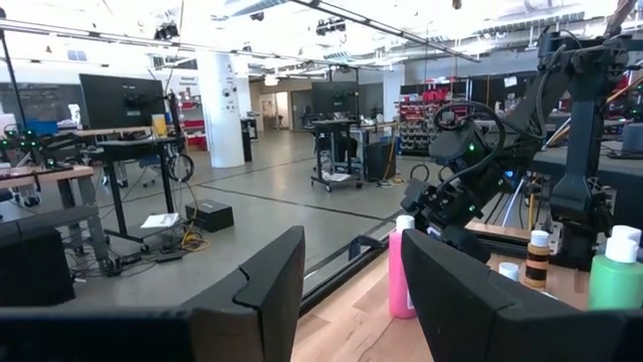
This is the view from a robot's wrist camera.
Suppose the frame gets spun around a half turn. Would the white cap at 621,250 then be to the right or left of the pink bottle at 400,305? Format: JSON
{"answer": "left"}

If this photo were mirrored horizontally, which would appear on the right, the pink bottle at 400,305 or the white cap at 621,250? Format: JSON
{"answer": "the pink bottle"}

Measuring the green paint bottle at 617,270's sideways offset from the gripper along the camera's left-to-right axis, is it negative or positive? Format: JSON
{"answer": "positive"}

Suppose a camera move to centre the green paint bottle at 617,270 is too small. Which side of centre will the green paint bottle at 617,270 still be on, right or left? Format: JSON
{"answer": "right"}

